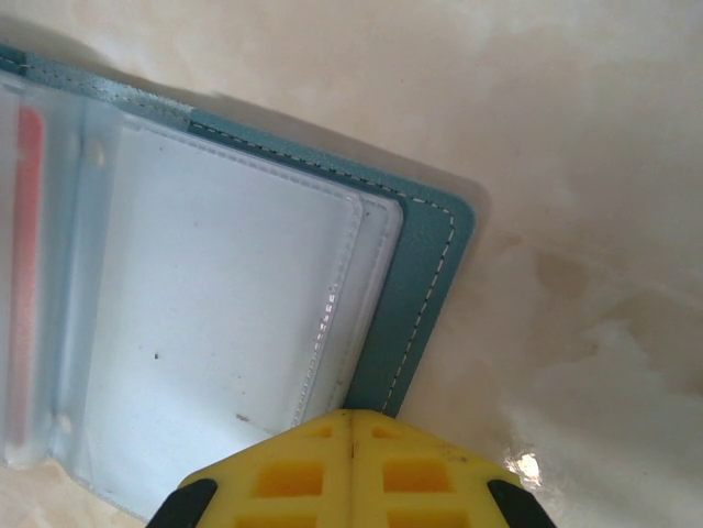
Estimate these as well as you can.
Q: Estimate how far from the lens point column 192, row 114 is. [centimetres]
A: 9 cm.
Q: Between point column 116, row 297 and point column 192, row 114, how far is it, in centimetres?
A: 5 cm.
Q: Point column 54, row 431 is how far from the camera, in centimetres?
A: 12 cm.
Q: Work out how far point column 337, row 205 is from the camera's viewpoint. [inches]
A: 3 in.
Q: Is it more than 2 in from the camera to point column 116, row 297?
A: Yes.
